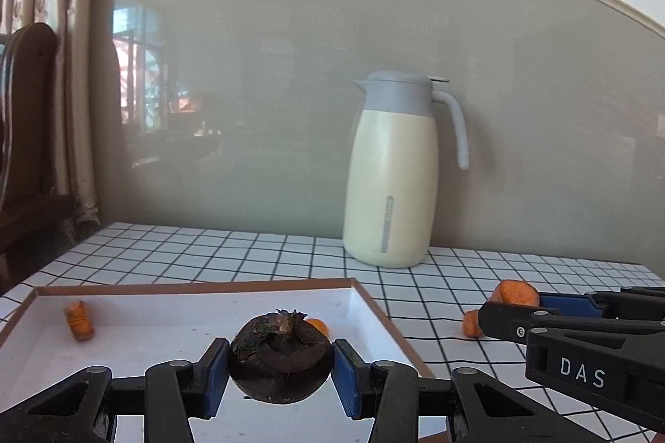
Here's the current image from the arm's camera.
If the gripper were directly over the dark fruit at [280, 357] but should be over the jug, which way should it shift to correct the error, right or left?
right
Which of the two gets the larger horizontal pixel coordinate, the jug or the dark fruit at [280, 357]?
the jug
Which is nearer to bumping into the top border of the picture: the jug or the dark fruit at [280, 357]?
the jug
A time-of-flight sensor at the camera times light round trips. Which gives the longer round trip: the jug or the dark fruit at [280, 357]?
the jug
